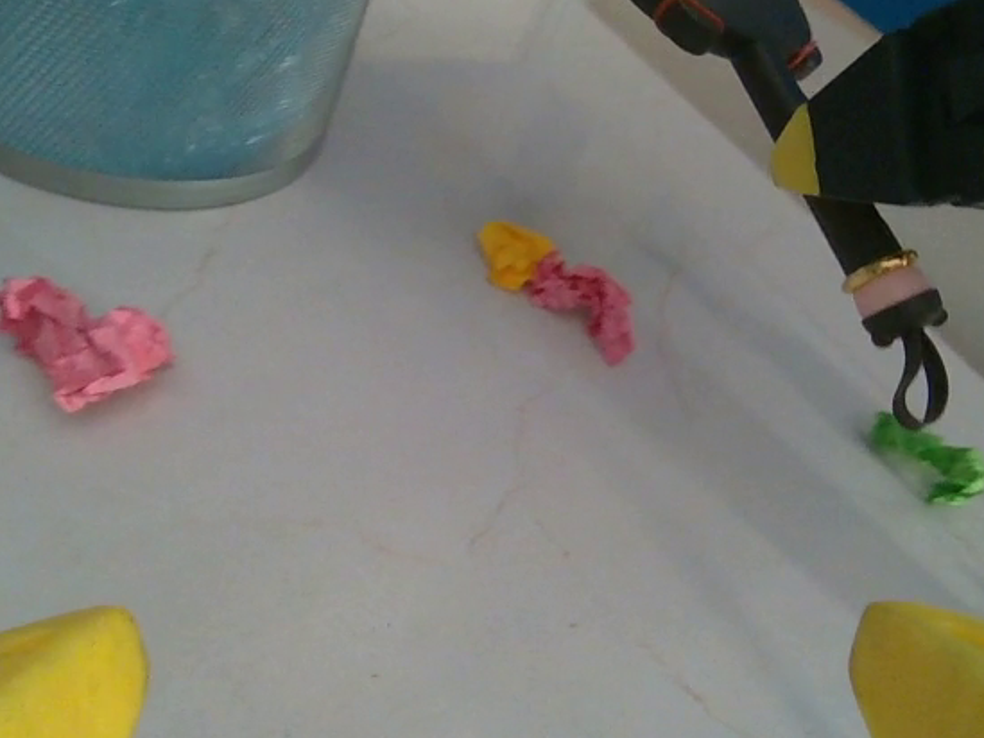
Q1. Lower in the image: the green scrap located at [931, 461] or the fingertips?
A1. the fingertips

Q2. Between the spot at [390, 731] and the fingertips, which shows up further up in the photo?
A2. the fingertips

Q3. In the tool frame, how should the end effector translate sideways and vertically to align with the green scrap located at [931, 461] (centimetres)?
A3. 26.9 centimetres to the right and 15.8 centimetres down

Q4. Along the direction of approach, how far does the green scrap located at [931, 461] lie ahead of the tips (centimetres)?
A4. 29.6 centimetres

